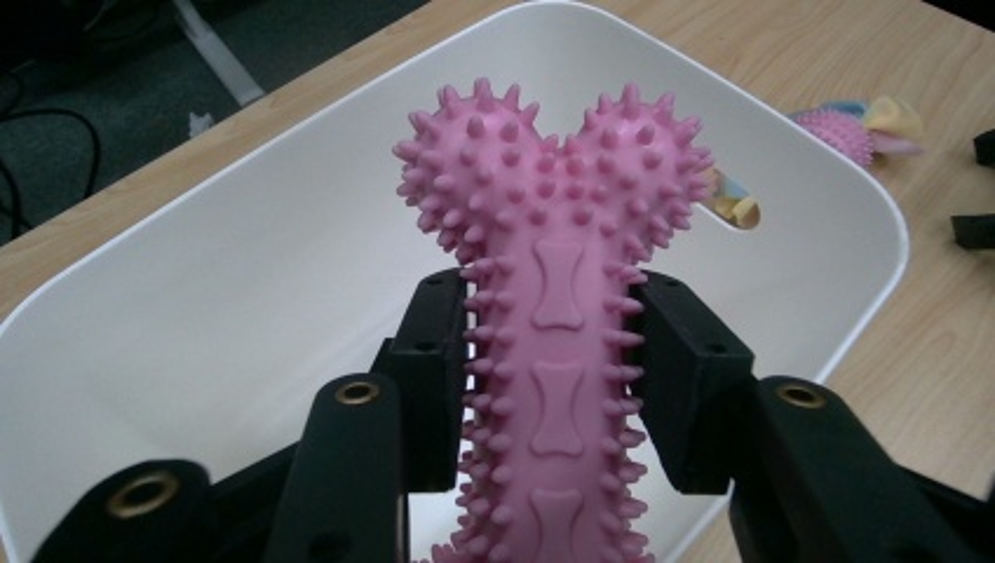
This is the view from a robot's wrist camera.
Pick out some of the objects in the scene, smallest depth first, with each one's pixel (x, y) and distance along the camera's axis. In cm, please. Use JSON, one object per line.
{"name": "white plastic bin", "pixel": [205, 331], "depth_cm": 21.5}
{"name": "pink spiky toy", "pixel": [834, 127], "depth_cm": 29.9}

